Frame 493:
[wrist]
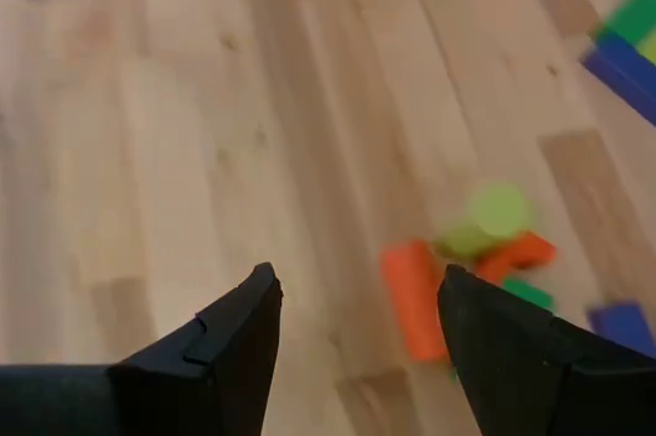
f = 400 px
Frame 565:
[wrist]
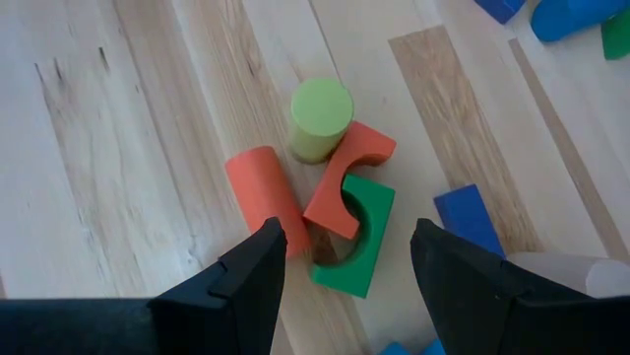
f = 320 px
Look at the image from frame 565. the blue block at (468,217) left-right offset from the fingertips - right by 3 inches
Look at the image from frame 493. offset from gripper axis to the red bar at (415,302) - right by 2 inches, down by 2 inches
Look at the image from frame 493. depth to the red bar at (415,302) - 8 inches
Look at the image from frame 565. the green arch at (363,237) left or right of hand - right
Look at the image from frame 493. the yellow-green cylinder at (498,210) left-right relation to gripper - right
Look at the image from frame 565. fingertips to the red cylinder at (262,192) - 3 inches
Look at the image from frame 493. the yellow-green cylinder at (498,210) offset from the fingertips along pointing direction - 3 inches
